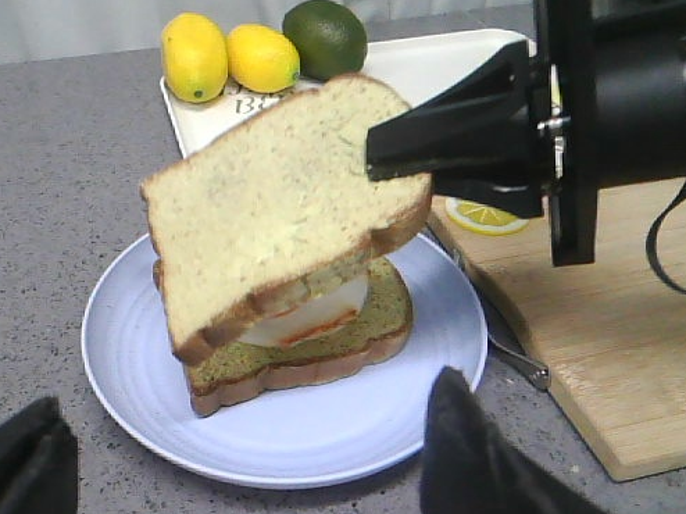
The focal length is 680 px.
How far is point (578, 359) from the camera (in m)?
0.372
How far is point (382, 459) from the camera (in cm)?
32.4
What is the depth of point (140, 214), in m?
0.510
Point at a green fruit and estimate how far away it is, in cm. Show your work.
Position in the image: (328, 35)
Opposite edges: (298, 50), (359, 23)
Apparent size = √((359 - 298)² + (50 - 23)²) = 67 px
Physical size ≈ 6.0 cm
Depth = focal length × physical size / apparent size = 680 × 6.0 / 67 = 60.9 cm
